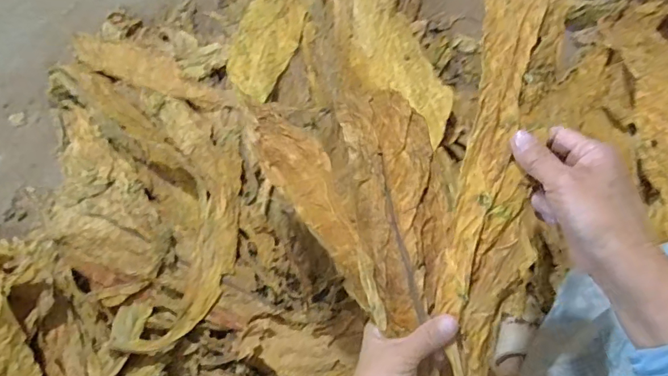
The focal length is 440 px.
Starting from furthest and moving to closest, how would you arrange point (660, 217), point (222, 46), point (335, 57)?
1. point (222, 46)
2. point (335, 57)
3. point (660, 217)

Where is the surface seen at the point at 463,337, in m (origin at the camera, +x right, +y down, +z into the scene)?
(0.103, 0.119, 0.352)

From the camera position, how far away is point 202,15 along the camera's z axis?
2.785 feet

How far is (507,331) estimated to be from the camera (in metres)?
0.593

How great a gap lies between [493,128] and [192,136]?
49.7 cm

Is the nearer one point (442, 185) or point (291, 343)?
point (442, 185)

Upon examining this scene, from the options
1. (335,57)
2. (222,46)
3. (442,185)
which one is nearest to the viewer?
(442,185)

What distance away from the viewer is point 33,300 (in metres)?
0.528

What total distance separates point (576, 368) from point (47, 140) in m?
0.855

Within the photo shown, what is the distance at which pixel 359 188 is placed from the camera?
1.342ft

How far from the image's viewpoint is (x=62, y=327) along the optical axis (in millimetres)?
559

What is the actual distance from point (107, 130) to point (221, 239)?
10.03 inches

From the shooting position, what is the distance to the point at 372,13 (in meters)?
0.779

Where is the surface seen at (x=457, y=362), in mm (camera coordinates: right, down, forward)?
(100, 141, 356)

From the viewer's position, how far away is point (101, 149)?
672 mm

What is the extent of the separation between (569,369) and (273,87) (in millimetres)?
547

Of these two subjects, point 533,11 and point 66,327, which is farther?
point 66,327

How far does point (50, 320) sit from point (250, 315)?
24.5cm

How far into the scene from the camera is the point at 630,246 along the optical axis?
0.283 metres

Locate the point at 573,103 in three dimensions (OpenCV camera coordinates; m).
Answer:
(0.383, -0.136, 0.711)

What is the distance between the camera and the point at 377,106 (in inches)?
19.13

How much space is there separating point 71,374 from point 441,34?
30.51 inches

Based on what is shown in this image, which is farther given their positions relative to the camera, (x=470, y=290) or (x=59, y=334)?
(x=59, y=334)
